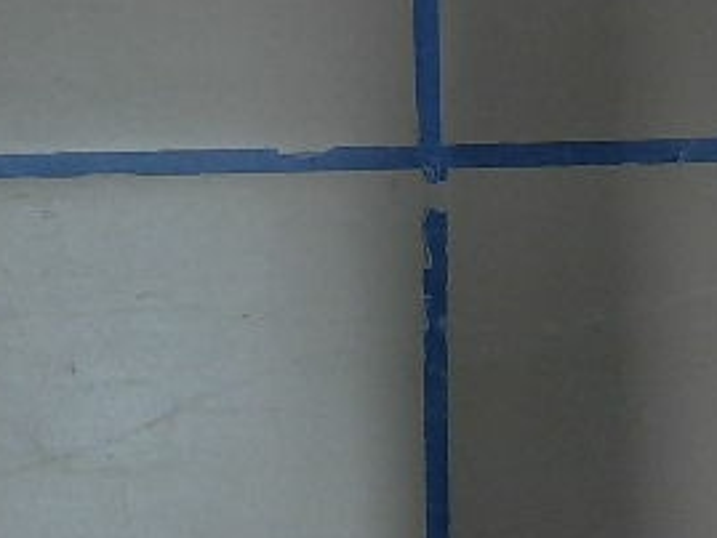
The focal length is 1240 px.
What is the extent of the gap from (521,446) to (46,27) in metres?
0.262

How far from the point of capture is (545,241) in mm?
514

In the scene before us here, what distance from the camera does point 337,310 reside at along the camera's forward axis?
515 millimetres

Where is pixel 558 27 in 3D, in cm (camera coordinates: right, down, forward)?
(8.1, -9.8, 49.8)

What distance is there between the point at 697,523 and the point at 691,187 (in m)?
0.143

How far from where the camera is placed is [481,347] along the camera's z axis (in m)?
0.520

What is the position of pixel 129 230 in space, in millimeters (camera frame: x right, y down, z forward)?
(-94, -16, 506)

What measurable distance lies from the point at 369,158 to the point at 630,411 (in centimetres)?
15.3

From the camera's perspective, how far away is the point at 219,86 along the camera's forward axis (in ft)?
1.630

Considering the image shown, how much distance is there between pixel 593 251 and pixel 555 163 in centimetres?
4.0

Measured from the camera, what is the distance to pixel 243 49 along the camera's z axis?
495 mm

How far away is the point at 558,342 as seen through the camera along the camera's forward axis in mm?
521

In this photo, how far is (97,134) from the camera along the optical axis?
1.634ft

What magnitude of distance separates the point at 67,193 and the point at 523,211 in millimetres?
187

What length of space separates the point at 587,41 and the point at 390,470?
0.196m

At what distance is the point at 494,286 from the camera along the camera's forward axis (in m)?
0.516

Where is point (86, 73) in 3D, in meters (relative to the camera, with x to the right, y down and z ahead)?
(-0.110, -0.079, 0.494)

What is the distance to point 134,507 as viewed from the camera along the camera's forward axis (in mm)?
526
